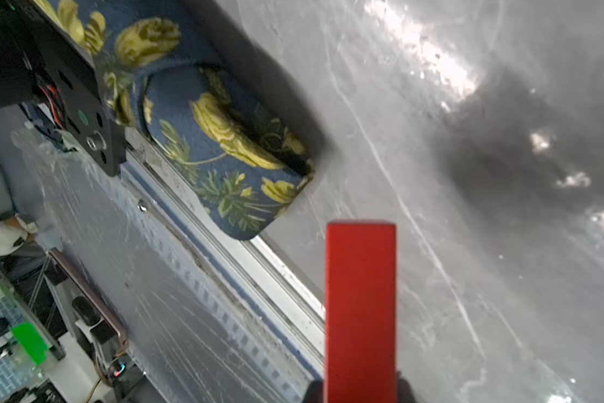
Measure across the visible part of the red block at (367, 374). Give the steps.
True size ≈ 1.4 cm
Edge pixels: (325, 374), (396, 374)
Size in the image = 396 - 325 = 71 px
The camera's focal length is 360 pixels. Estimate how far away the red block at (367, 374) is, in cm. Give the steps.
Depth = focal length × true size / size in the image = 360 × 1.4 / 71 = 7.1 cm
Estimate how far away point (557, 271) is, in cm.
11.1
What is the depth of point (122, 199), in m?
0.299
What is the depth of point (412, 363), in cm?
17.3
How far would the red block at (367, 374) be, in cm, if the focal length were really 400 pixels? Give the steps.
Depth = focal length × true size / size in the image = 400 × 1.4 / 71 = 7.9 cm
